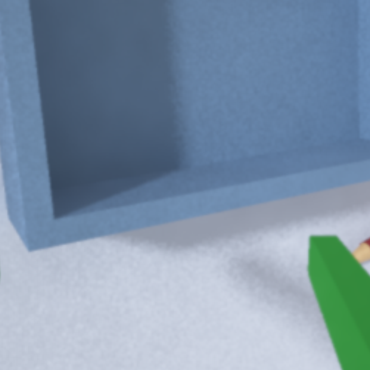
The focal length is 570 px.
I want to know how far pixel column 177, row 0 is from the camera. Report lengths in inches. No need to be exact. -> 8in
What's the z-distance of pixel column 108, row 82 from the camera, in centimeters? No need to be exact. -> 20cm
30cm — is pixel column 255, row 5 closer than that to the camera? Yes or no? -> yes
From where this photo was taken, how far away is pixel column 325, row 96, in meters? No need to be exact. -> 0.24m
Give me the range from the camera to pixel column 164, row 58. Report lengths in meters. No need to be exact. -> 0.20m
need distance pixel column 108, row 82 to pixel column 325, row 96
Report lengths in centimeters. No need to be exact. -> 10cm
